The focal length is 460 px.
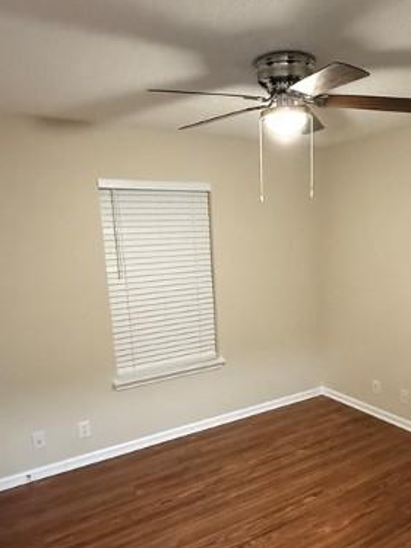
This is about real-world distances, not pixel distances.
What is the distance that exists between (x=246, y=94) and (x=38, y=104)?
118cm

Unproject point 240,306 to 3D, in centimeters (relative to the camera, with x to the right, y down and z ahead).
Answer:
(33, 30, 396)

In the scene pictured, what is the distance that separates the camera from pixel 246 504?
8.83 feet

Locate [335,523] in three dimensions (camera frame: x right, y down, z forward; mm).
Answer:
(752, 1451, 2411)

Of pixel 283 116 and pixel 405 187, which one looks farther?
pixel 405 187

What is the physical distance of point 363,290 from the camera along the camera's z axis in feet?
12.8

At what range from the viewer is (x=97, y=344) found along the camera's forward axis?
3.42 m

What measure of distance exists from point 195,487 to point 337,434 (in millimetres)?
1288

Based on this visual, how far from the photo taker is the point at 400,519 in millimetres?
2383

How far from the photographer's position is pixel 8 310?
3155 millimetres

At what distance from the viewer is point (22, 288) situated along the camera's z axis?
3.18m

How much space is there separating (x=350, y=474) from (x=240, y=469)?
2.54 ft

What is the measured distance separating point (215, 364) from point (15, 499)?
5.62 feet

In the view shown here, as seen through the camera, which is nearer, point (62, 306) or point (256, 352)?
point (62, 306)

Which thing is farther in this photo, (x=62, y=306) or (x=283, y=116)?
(x=62, y=306)

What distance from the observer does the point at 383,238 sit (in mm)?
3660

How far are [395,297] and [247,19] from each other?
8.36 ft

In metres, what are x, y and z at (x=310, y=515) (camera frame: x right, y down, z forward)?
(0.63, 1.45, 2.52)

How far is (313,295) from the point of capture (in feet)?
14.3

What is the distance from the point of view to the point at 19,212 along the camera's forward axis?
3.16 m

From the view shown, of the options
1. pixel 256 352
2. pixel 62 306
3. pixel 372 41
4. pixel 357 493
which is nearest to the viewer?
pixel 372 41

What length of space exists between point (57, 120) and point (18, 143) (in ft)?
0.96

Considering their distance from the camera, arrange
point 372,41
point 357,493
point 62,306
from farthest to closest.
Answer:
point 62,306
point 357,493
point 372,41
